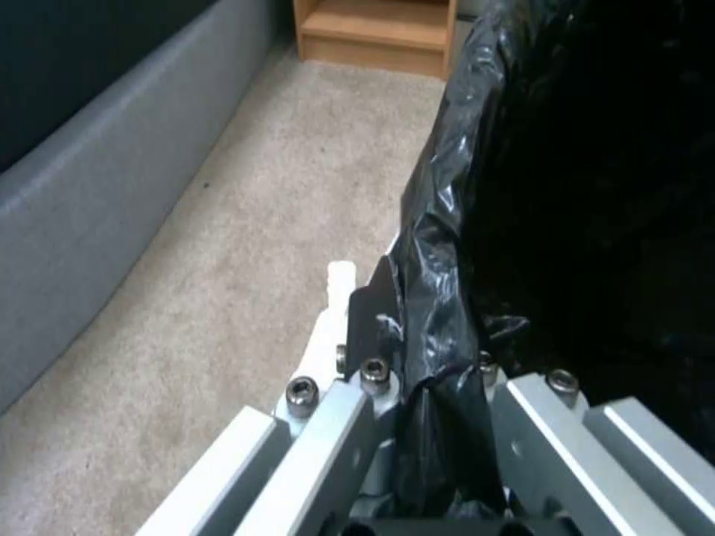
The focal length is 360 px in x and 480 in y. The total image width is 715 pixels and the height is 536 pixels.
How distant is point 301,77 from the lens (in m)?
0.903

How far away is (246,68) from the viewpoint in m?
0.836

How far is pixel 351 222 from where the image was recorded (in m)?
0.616

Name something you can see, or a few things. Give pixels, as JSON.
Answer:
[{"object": "liner", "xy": [566, 187]}]

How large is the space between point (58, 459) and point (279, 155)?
1.628 feet

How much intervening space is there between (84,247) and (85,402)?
15.5cm

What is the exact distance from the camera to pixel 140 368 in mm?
471

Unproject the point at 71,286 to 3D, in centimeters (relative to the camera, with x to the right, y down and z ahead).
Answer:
(-38.0, 1.3, 47.6)

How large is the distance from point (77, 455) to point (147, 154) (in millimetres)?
336

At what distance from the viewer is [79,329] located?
499 millimetres

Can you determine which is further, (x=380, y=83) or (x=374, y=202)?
(x=380, y=83)

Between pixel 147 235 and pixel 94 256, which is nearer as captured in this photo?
pixel 94 256

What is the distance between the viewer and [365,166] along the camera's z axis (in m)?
0.704

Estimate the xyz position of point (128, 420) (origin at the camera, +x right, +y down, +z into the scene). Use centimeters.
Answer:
(-27.6, 13.3, 43.2)

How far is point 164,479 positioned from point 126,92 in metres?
0.406

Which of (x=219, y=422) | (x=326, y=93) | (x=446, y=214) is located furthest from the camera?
(x=326, y=93)

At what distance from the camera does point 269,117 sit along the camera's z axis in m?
0.801

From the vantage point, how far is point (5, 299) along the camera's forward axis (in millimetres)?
410
